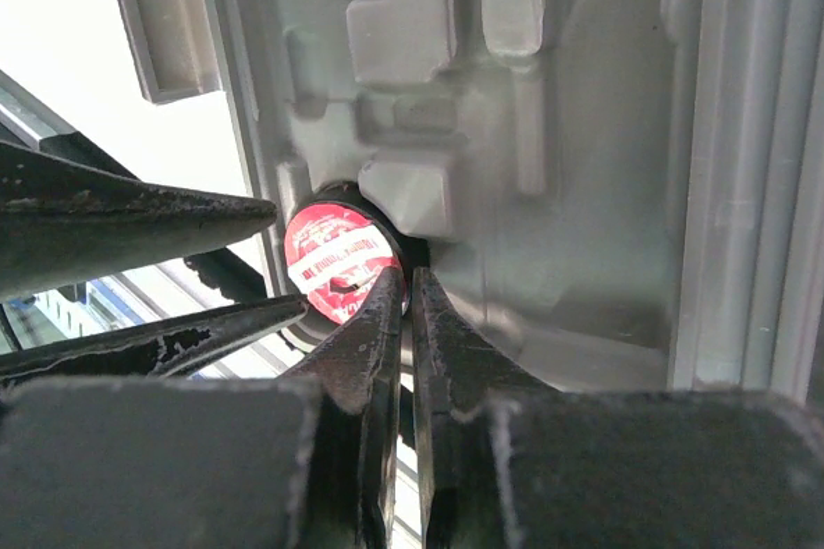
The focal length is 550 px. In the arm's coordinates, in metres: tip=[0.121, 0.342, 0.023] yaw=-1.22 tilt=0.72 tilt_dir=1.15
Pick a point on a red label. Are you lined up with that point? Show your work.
Red label: at (340, 252)
Spot straight below the gripper: (406, 275)
Offset right in the image ~ -0.020 m
Offset up in the image ~ 0.004 m
Image right, in the arm's axes = (cos(yaw), sin(yaw)) = (cos(-1.22), sin(-1.22)) = (0.344, -0.939)
Image up, in the arm's axes = (-sin(yaw), cos(yaw)) = (0.939, 0.344)
Move = offset right * image right + offset up * image up = -0.020 * (0.344, -0.939) + 0.004 * (0.939, 0.344) = (-0.003, 0.020) m
New position = tip + move = (0.121, 0.342) + (-0.003, 0.020) = (0.118, 0.362) m
Distance to move = sqrt((-0.003)**2 + 0.020**2) = 0.02022 m
Lined up (within 0.02 m)? 0.02022 >= 0.02, so no
